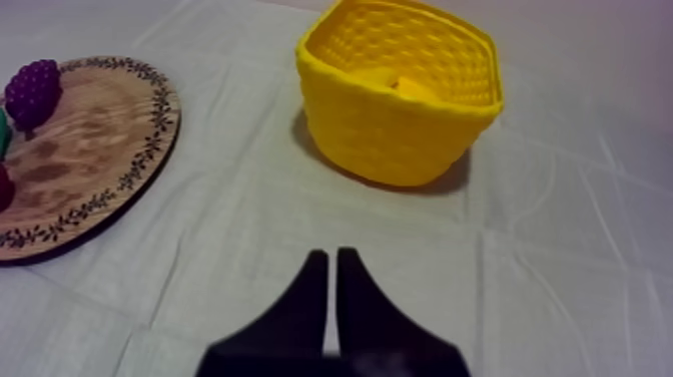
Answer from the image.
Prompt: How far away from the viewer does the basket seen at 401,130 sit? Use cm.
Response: 30.0 cm

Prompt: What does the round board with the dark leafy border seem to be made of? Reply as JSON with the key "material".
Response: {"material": "wood"}

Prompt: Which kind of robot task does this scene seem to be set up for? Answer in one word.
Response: Pick-and-place

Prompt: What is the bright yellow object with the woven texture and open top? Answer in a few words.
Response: A yellow basket

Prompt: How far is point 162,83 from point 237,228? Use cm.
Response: 21.3 cm

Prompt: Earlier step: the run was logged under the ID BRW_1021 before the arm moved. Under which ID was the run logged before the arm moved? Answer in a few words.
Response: BRW_1021

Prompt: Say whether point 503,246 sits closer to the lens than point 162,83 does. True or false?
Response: true

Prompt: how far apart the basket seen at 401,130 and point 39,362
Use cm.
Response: 33.1 cm

